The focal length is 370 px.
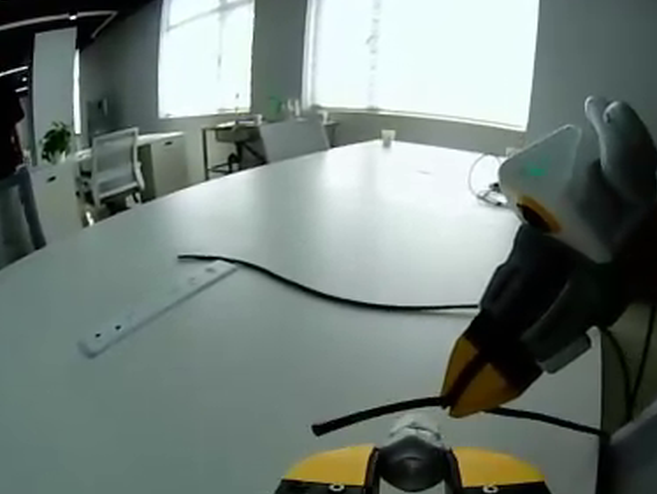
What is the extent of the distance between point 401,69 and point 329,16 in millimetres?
829

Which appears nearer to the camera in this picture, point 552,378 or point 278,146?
point 552,378

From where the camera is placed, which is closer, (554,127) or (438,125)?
(554,127)

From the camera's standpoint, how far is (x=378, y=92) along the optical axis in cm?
260.5

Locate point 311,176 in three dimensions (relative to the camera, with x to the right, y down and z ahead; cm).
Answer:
(-6.1, -23.8, 125.3)

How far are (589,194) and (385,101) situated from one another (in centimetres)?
269.3

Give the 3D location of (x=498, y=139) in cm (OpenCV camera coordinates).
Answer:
(104.9, -71.3, 213.4)

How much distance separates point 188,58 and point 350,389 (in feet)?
14.786

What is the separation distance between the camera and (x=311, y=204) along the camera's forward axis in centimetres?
95.2

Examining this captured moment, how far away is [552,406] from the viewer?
0.305 metres

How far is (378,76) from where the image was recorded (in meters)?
2.556

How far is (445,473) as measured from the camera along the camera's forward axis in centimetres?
9.7

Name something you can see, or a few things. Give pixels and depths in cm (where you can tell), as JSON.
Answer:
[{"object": "white power strip", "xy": [158, 306], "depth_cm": 52.1}, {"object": "small grey-white cable gland", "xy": [411, 452]}]

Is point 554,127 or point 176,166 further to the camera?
point 176,166

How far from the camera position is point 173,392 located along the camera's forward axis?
0.359 meters

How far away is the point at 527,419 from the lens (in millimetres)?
296

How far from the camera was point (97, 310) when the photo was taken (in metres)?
0.517

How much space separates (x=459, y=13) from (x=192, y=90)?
3051 millimetres
